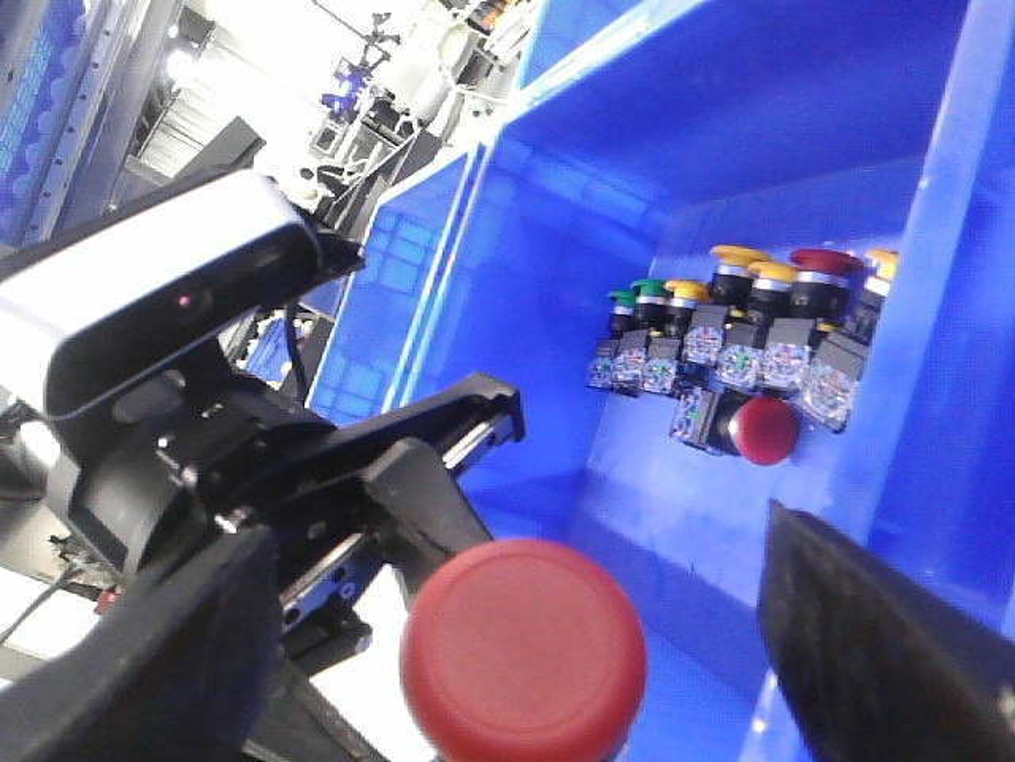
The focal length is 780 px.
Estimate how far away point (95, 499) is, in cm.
19.5
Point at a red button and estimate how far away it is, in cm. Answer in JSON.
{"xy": [819, 261], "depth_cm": 41.4}
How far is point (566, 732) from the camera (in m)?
0.11
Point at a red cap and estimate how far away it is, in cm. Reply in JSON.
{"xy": [524, 646], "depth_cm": 11.8}
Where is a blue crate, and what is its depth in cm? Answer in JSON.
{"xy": [777, 126], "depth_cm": 43.1}
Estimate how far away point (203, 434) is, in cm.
18.7
